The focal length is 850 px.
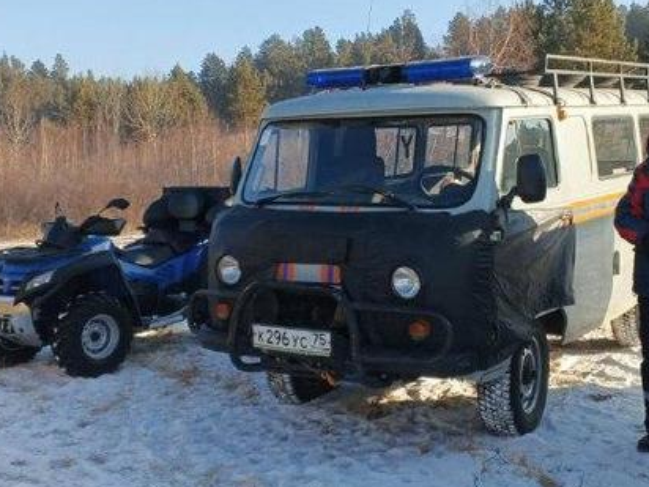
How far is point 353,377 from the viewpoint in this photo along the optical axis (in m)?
5.08

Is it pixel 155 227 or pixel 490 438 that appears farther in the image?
pixel 155 227

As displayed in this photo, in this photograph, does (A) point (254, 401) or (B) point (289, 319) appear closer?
(B) point (289, 319)

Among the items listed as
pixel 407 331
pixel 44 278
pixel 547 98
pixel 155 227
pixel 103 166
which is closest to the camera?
pixel 407 331

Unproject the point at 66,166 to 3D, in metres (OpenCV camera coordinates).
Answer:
(-8.24, -2.49, 28.20)

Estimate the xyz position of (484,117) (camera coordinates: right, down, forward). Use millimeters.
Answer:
(1021, -805, 5385)

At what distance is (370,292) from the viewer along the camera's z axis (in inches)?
196

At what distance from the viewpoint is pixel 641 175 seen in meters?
5.19

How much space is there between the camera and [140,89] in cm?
4926

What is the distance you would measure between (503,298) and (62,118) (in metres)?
60.4

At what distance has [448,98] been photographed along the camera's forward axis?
5418 mm

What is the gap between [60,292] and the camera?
7807mm

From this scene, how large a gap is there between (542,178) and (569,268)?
107cm

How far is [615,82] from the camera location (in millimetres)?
7605

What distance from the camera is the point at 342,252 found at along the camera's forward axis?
5.04 meters

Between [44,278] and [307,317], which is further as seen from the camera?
[44,278]

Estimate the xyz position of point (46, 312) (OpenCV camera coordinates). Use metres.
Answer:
(-2.45, 0.61, 7.79)

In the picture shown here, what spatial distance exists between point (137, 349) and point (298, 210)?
3.86m

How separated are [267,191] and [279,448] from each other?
1739 mm

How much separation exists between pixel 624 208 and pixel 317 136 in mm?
2131

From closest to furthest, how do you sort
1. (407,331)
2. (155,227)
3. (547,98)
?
(407,331) → (547,98) → (155,227)

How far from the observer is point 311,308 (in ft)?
17.4

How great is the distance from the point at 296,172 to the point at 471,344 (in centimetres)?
188
